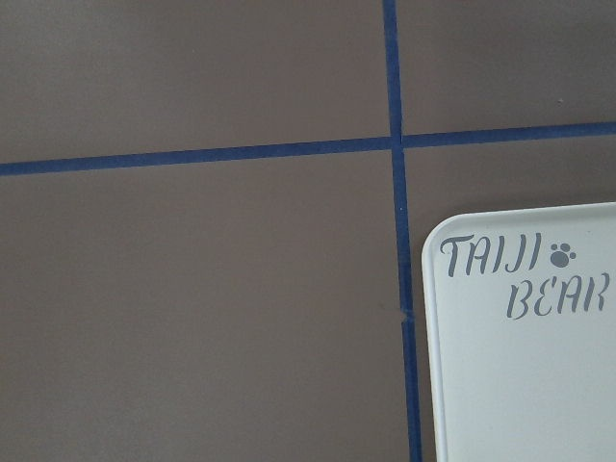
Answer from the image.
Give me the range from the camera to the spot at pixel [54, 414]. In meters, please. 0.360 m
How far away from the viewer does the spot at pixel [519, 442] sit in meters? 0.349 m
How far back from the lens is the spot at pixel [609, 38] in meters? 0.343 m
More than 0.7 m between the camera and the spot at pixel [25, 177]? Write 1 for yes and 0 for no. 0
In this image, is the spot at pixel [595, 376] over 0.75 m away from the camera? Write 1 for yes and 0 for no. 0
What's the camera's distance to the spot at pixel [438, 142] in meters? 0.348 m
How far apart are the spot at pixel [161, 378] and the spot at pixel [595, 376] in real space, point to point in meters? 0.342 m
